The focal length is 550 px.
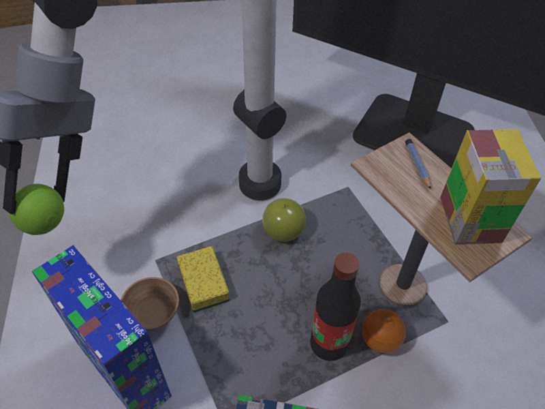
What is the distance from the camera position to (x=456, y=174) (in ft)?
2.221

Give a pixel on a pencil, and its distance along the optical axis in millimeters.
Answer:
[417, 162], 763 millimeters

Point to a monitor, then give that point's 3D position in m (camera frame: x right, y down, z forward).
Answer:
(439, 55), at (0.299, -0.266, 0.982)

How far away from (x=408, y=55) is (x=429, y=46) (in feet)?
0.149

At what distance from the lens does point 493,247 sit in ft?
2.257

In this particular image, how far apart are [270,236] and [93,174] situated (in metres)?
0.381

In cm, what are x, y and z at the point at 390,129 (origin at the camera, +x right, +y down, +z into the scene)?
(24.4, -15.6, 113.9)

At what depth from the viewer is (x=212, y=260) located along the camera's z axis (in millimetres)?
909

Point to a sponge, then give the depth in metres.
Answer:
(203,279), 0.887 metres

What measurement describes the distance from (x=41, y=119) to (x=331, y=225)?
0.529 meters

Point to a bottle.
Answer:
[336, 310]

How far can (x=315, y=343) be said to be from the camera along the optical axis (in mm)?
818

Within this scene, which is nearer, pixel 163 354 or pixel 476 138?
pixel 476 138

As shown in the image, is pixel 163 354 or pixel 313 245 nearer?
pixel 163 354

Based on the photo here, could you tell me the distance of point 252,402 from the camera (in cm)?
76.2

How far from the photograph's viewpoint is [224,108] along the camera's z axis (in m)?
1.188

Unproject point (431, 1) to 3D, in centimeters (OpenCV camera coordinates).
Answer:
(26.6, -34.1, 91.9)

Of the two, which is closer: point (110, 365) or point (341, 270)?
point (110, 365)

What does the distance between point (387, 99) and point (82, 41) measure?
2.429 ft

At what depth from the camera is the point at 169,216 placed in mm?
1004

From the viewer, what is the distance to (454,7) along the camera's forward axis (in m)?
0.907
